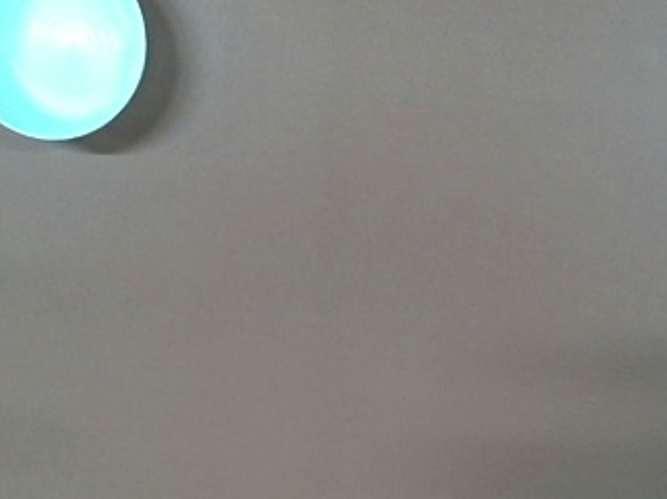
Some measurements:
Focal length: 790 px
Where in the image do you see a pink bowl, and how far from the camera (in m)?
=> not in the image
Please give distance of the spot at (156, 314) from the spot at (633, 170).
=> approx. 0.342 m
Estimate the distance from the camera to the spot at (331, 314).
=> approx. 0.552 m
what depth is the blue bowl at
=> approx. 0.531 m
